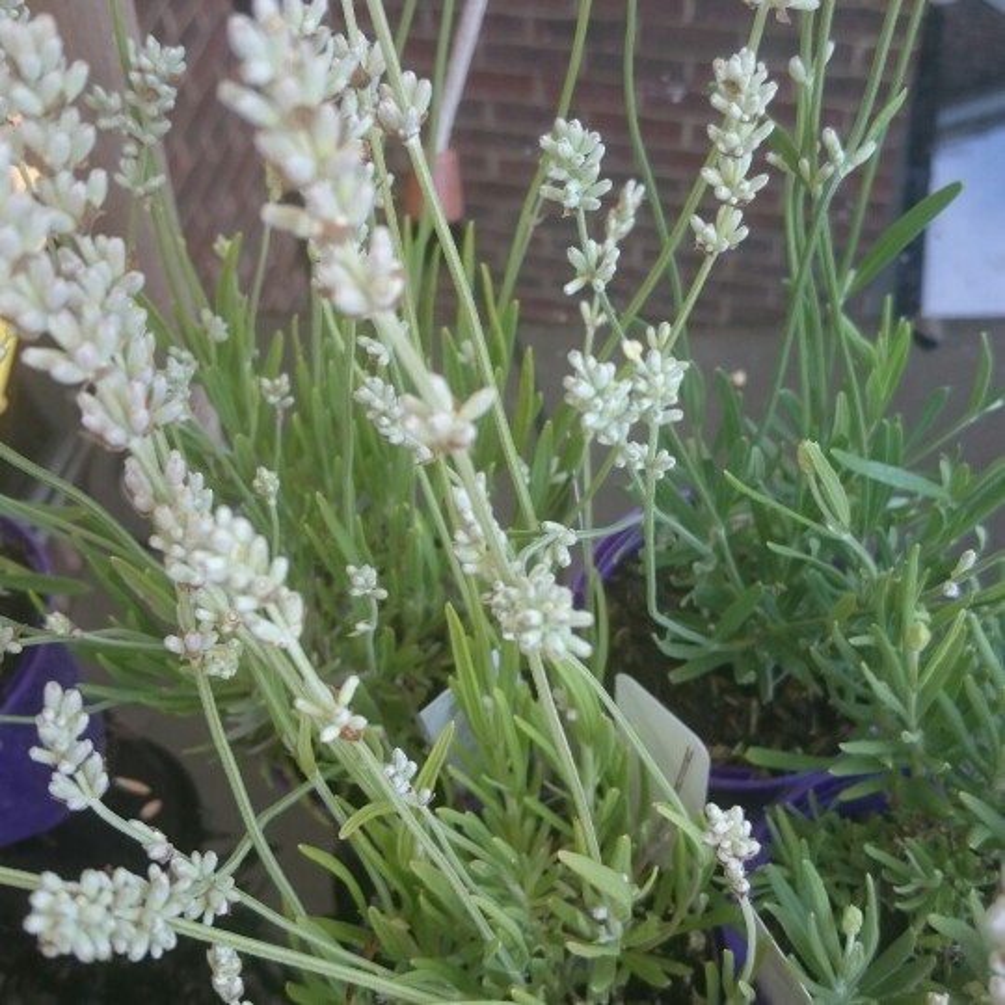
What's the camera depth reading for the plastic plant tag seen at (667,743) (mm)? 572mm
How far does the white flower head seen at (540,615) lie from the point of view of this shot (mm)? 407mm
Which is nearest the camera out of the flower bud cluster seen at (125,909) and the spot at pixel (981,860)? the flower bud cluster seen at (125,909)
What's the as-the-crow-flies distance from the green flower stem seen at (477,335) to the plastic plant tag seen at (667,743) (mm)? 149mm
